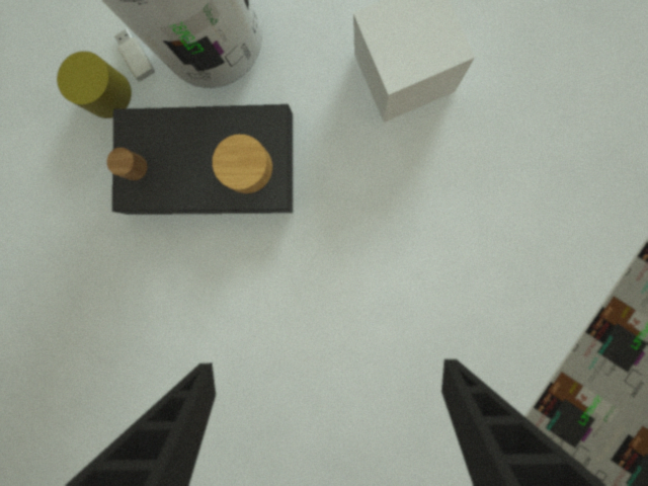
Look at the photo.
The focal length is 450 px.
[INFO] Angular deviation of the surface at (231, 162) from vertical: 90°
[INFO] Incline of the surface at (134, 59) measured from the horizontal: 0°
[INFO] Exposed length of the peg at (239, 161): 1.3 cm
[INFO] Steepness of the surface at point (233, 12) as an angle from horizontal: 90°
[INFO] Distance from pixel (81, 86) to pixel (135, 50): 3.5 cm
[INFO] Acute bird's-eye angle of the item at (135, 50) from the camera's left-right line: 59°
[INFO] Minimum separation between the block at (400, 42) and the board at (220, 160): 4.0 cm
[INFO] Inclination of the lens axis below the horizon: 85°
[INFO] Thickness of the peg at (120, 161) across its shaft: 1.3 cm
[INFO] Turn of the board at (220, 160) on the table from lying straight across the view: 0°
